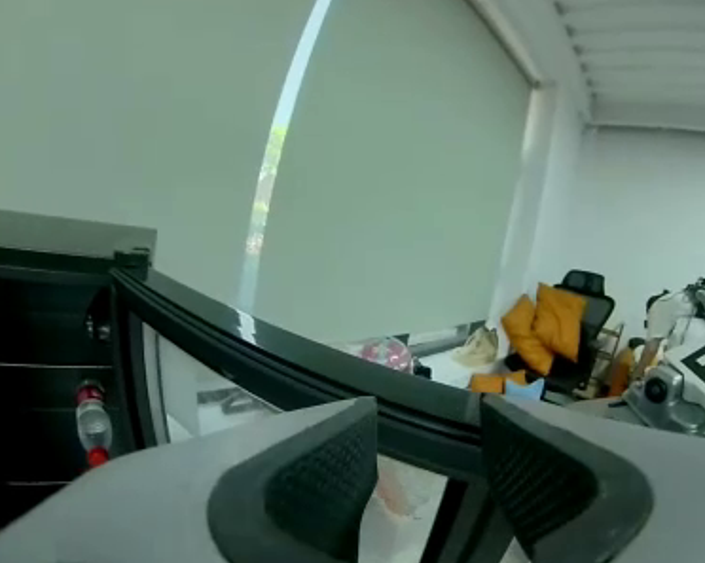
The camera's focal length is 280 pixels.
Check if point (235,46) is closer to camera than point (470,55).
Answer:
Yes
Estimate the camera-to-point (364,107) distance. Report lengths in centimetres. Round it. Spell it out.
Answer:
One hundred three centimetres
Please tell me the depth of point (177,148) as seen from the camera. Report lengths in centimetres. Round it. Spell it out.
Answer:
Seventy-six centimetres
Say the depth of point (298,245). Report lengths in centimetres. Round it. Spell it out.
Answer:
One hundred six centimetres
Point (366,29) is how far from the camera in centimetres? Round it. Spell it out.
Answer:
Ninety-one centimetres
